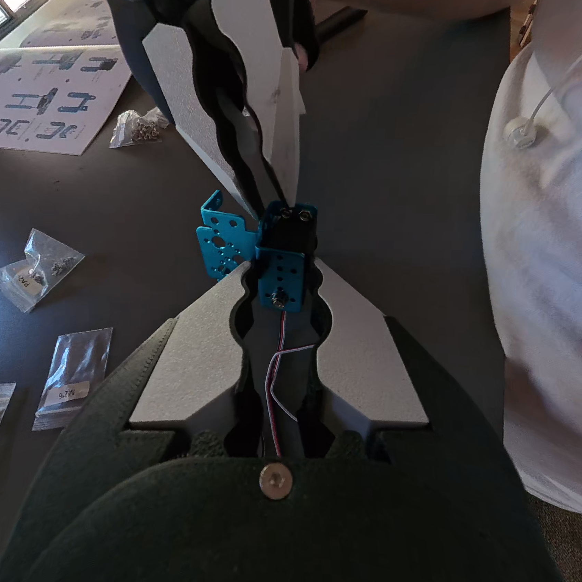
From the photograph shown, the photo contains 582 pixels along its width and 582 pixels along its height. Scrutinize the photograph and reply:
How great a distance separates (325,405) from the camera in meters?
0.072

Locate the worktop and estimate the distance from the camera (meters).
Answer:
(115,208), 0.244 meters

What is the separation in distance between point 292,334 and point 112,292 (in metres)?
0.142

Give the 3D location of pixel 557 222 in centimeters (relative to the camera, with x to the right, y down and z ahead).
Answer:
(12.3, -3.2, 13.1)

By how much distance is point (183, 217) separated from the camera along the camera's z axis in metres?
0.228

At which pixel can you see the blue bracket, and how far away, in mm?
(277, 279), 142 mm

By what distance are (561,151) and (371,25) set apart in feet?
0.931

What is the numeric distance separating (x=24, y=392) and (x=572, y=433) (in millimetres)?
322

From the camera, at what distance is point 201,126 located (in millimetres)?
134

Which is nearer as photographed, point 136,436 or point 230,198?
point 136,436

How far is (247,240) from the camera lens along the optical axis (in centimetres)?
14.3

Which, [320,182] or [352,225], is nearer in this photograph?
[352,225]

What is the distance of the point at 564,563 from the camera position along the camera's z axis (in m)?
0.861

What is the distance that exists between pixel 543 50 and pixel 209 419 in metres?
0.229

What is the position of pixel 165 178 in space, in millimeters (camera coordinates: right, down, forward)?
(-117, -104, 251)

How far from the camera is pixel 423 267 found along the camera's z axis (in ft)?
0.587

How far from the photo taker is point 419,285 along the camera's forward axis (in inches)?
6.86

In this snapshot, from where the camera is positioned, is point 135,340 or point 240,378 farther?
point 135,340

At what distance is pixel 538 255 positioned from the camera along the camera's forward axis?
0.136m
